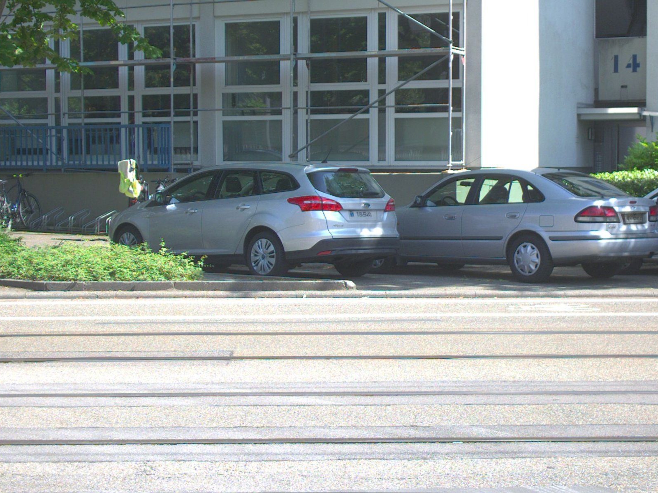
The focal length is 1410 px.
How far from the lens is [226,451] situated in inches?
283

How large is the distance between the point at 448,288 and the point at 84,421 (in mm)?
9152

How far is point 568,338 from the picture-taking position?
1178 centimetres

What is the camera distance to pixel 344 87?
26571 mm

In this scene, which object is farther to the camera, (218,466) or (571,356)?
(571,356)

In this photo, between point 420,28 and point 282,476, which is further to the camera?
point 420,28

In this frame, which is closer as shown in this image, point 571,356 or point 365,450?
point 365,450

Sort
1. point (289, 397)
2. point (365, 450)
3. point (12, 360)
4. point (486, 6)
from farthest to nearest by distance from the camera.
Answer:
point (486, 6) → point (12, 360) → point (289, 397) → point (365, 450)

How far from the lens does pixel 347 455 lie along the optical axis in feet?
23.5

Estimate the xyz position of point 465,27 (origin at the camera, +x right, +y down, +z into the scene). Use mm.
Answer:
(2910, -4649, 30112)

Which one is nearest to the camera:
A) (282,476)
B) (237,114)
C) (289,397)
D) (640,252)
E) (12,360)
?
(282,476)

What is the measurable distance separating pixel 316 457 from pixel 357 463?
0.21m

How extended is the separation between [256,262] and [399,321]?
5.02m

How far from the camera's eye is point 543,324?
12.8 metres

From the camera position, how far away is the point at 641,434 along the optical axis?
7.76 meters

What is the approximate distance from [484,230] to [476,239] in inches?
7.8

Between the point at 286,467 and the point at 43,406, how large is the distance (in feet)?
7.07

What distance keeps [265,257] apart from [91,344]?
6.17 meters

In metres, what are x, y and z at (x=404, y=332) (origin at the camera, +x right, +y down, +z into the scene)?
(0.65, 0.73, 12.09)

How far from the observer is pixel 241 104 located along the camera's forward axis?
1103 inches

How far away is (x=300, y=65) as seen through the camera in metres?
26.9

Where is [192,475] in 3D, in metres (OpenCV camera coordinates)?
(-0.66, 1.10, 6.79)

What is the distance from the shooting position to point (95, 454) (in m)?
7.22
